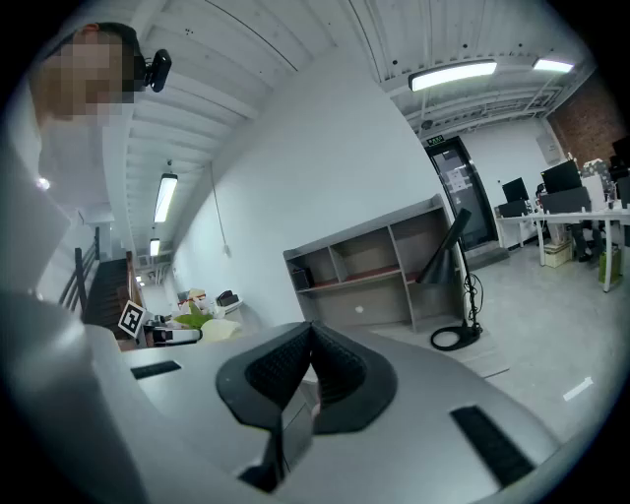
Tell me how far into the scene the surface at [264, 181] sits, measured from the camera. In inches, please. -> 45.8 inches.
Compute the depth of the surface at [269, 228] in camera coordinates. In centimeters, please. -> It's 119.1 centimeters away.
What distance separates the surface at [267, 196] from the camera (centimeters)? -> Maybe 116.2 centimeters.
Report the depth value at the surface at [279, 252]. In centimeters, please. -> Approximately 116.6 centimeters.
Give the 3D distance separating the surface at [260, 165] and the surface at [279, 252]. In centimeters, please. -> Roughly 78.9 centimeters in a straight line.
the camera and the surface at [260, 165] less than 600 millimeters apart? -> no
